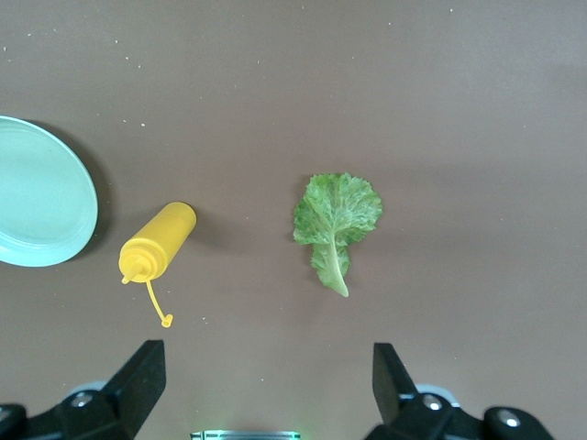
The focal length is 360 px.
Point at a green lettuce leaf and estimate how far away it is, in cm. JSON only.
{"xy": [339, 208], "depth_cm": 47.3}
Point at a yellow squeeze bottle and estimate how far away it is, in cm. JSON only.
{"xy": [148, 254], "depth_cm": 33.9}
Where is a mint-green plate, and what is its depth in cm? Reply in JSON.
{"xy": [48, 192], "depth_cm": 46.7}
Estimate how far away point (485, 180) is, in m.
0.483
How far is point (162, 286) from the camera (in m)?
0.528
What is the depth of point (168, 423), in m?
0.627
